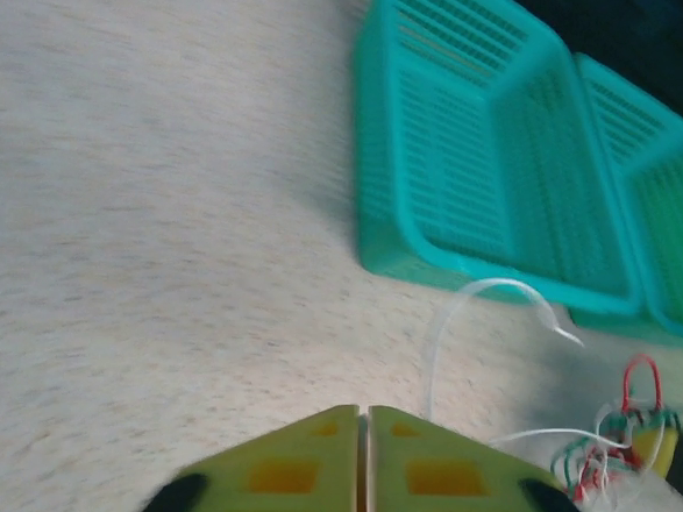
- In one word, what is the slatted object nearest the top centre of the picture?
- Basket
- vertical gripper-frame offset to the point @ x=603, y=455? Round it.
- 8 inches down
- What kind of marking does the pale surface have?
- Small tan speckles
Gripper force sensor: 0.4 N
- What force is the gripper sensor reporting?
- 0.4 N
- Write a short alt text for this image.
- A yellow-green gripper points at a pale speckled surface with teal plastic baskets and a bundle of cords on the right.
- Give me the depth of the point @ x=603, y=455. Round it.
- About 13 inches
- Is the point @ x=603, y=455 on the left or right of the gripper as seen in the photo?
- Right
